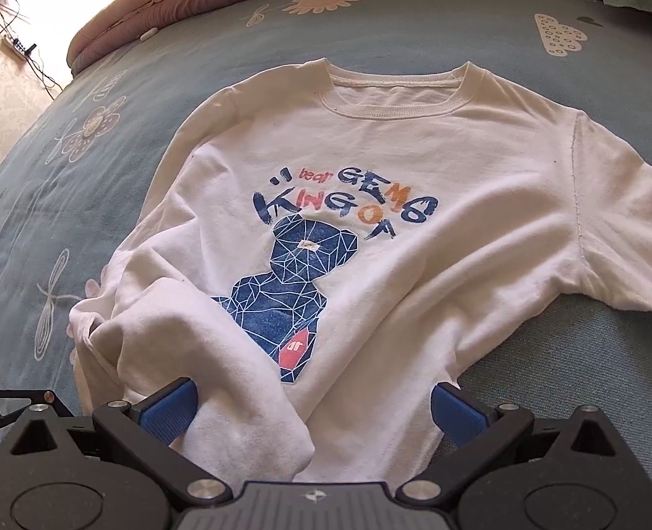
which one closer to camera, the white long-sleeved sweatshirt seen at (426, 157) or the spot at (322, 434)?
Answer:
the spot at (322, 434)
which one closer to camera, the spot at (216, 160) or the blue bed sheet seen at (82, 206)?
Answer:
the spot at (216, 160)
which one closer to camera, the spot at (285, 225) or the spot at (593, 367)?
Answer:
the spot at (593, 367)
which one closer to camera, the spot at (276, 170) or the spot at (249, 271)?
Answer:
the spot at (249, 271)
What's the camera depth reading for the spot at (549, 117)?
Answer:
25.3 centimetres
Straight-line distance, the blue bed sheet seen at (82, 206) to the white long-sleeved sweatshirt seen at (426, 157)?
Answer:
41.7 centimetres
Measure the straight-line distance from the spot at (276, 170) to the spot at (285, 225).
Answer:
6.9 centimetres
